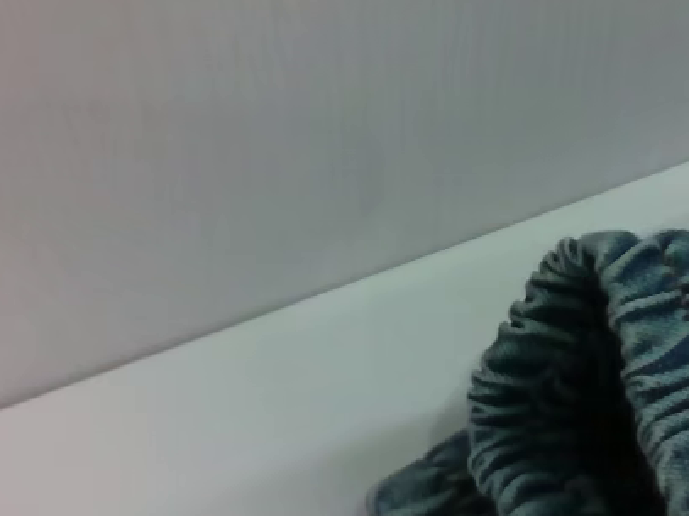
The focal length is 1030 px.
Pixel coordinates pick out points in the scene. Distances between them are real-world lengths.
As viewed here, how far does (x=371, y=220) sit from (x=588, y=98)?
0.246 feet

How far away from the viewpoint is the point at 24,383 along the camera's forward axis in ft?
0.98

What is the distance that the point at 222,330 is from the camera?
1.006ft

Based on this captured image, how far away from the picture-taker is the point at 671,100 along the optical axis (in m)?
0.32

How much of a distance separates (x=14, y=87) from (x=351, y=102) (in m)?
0.08

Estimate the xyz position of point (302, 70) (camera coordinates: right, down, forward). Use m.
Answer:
(-0.011, -0.048, 0.264)

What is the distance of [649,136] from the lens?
331 millimetres

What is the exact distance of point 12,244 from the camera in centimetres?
26.9

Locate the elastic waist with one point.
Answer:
(672,449)

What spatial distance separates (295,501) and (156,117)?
0.10m

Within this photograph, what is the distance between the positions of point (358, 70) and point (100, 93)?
2.57 inches

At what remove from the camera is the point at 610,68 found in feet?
1.00

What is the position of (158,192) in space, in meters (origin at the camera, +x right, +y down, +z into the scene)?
(-0.049, -0.017, 0.274)

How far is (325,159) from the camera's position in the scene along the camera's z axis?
11.31 inches

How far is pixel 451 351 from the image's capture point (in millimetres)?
297
